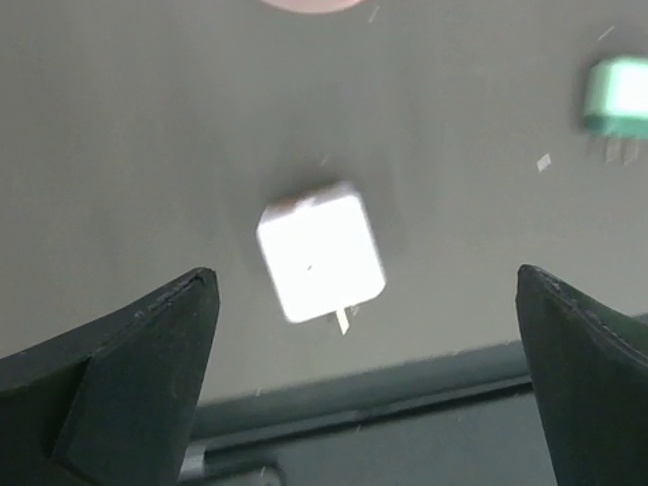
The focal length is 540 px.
Check which is nearer my gripper tips — the green charger or the white cube adapter.
Answer: The white cube adapter.
